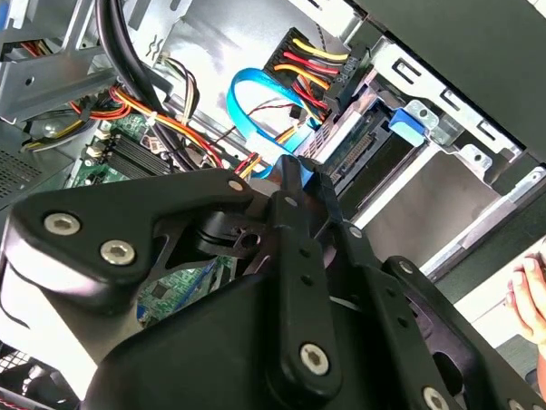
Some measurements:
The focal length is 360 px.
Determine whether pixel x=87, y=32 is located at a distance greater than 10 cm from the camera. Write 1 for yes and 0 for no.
1
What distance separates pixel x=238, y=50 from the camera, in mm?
It's 299 mm away.
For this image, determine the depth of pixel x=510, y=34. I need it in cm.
Its depth is about 13.2 cm.
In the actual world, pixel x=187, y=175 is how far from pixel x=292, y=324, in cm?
About 5.6 cm apart.
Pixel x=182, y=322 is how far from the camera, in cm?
6.8 cm from the camera.
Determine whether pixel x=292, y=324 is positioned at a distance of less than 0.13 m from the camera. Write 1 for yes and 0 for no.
1
